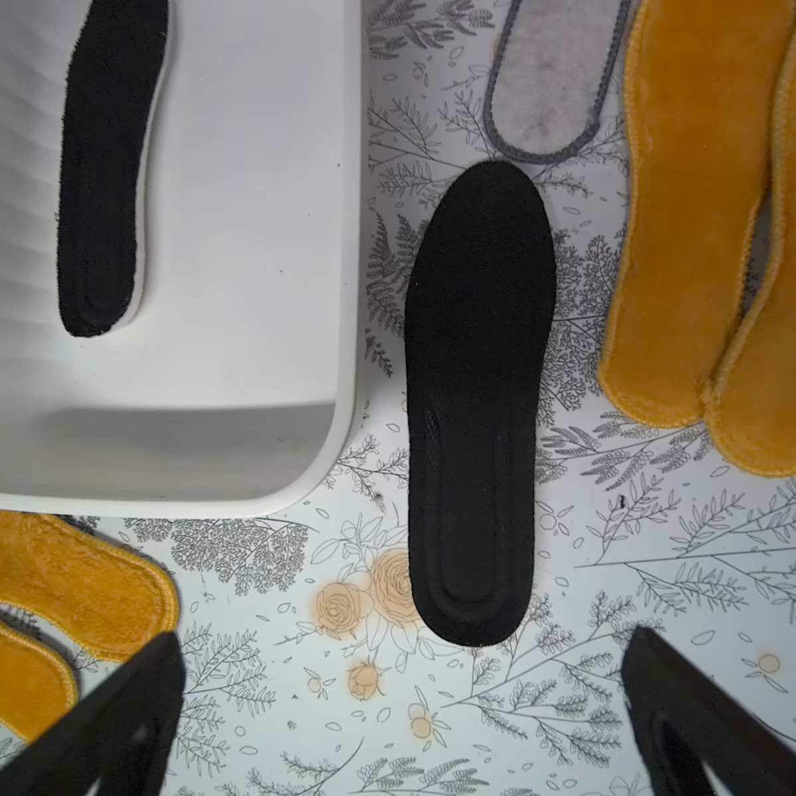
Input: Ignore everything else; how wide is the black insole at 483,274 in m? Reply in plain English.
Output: Somewhere near 0.067 m.
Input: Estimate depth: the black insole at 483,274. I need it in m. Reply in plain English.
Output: Somewhere near 0.237 m.
